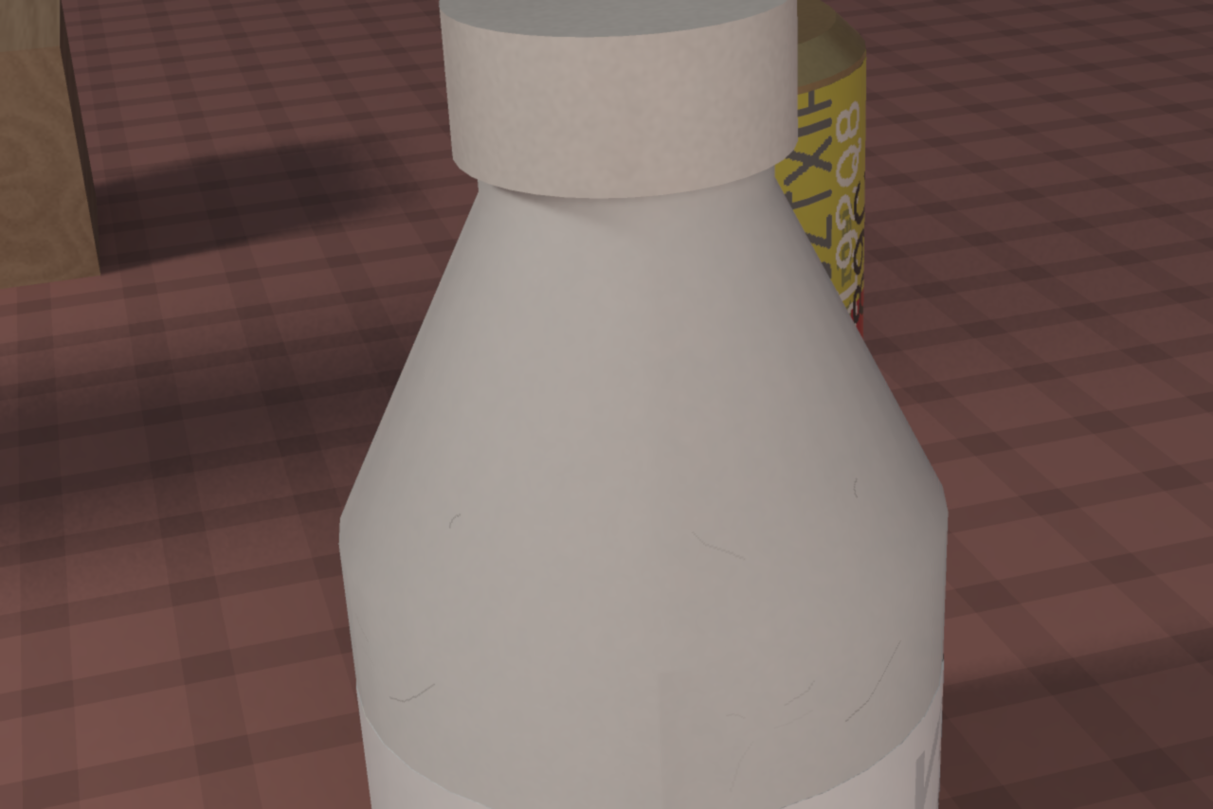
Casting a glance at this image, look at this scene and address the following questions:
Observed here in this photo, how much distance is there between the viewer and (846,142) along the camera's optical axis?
245 millimetres

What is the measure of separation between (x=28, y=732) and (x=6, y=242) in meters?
0.240

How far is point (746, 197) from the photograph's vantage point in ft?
0.504

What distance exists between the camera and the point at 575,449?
0.494 ft

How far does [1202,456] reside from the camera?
0.415 meters

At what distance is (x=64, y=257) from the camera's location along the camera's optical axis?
0.549 metres

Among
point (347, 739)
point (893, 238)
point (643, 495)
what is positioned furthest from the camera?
point (893, 238)

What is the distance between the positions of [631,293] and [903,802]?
0.182 ft

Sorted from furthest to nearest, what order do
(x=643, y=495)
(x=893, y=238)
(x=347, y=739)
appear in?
(x=893, y=238), (x=347, y=739), (x=643, y=495)

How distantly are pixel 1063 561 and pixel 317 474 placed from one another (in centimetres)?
17.0

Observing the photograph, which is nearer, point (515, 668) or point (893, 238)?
point (515, 668)

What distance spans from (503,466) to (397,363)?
0.335 metres

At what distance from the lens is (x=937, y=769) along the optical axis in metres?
0.179

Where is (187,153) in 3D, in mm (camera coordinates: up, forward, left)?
(90, 661, 151)

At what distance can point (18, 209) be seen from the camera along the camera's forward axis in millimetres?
540

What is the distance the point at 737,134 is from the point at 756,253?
11 mm

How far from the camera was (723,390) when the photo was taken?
151mm

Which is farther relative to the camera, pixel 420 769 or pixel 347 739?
pixel 347 739

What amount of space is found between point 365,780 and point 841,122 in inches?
5.87

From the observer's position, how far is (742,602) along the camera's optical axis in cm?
15.1

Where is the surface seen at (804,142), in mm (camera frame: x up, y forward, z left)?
(34, 238, -25)

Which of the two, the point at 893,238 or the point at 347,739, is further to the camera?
the point at 893,238

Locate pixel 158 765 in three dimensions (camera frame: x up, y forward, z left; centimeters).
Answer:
(-6.4, 32.9, 8.0)
